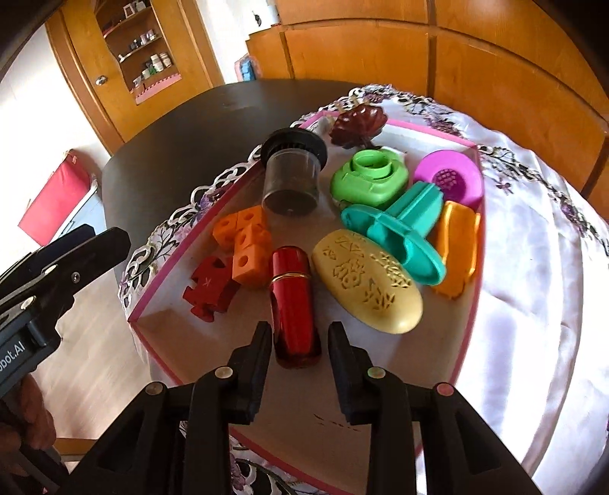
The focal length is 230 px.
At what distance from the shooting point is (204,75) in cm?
124.2

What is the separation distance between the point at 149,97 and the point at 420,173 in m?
1.866

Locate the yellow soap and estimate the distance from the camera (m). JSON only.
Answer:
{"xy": [367, 280], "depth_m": 0.118}

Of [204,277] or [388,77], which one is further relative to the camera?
[388,77]

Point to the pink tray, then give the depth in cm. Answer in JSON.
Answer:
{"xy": [480, 244], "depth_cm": 11.4}

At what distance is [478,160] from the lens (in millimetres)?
158

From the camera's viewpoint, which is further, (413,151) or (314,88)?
(314,88)

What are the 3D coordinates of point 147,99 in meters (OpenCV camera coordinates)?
(-1.081, -1.187, 1.081)

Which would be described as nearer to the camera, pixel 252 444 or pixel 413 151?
pixel 252 444

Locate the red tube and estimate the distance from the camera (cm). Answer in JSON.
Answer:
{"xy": [294, 305], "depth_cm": 12.3}

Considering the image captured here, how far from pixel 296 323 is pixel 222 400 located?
61 mm

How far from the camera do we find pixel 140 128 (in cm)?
116.7

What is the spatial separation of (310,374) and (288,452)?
1.97 inches

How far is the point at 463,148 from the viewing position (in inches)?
7.02

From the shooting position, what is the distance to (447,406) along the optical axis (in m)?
0.055

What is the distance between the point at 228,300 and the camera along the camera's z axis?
155 mm

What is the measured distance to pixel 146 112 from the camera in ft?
3.720

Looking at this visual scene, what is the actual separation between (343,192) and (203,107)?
1.947 ft

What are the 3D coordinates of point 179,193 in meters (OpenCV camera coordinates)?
(-0.153, -0.093, 0.260)

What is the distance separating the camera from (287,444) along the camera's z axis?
4.07 inches
